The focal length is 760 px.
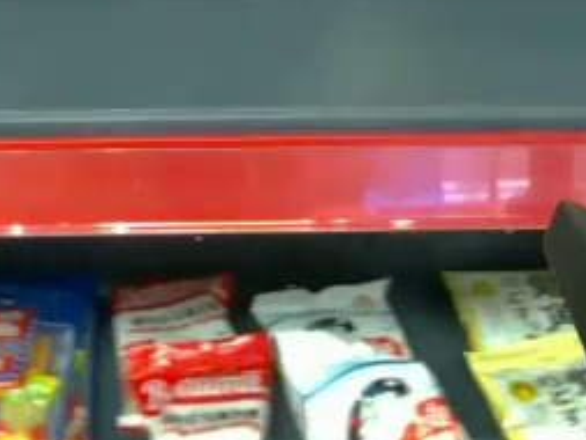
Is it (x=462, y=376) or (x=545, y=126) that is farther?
(x=462, y=376)

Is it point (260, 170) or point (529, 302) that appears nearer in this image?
point (260, 170)

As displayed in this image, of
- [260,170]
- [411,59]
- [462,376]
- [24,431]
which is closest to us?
[260,170]

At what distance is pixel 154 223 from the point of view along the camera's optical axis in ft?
0.849

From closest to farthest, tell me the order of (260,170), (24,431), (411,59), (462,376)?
1. (260,170)
2. (411,59)
3. (24,431)
4. (462,376)

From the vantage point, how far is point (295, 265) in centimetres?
65.5

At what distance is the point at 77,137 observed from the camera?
0.253 metres

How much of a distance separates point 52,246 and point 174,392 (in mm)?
165

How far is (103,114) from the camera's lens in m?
0.255

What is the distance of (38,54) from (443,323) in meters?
0.451

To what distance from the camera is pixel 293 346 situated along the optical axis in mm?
544

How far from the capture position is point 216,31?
307mm

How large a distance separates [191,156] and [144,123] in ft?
0.063

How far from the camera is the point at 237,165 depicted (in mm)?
257

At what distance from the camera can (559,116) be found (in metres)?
0.276

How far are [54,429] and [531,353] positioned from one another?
36.7 cm

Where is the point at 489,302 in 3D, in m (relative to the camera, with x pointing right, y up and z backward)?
(0.160, -0.069, -0.652)

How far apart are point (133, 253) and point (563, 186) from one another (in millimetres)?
416

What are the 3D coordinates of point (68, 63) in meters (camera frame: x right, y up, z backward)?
(-0.085, 0.058, -0.282)

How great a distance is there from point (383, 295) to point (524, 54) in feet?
1.200

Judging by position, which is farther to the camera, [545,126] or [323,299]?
[323,299]

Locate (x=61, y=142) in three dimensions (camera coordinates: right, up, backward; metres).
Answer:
(-0.078, 0.026, -0.250)

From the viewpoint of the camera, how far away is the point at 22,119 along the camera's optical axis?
0.250m
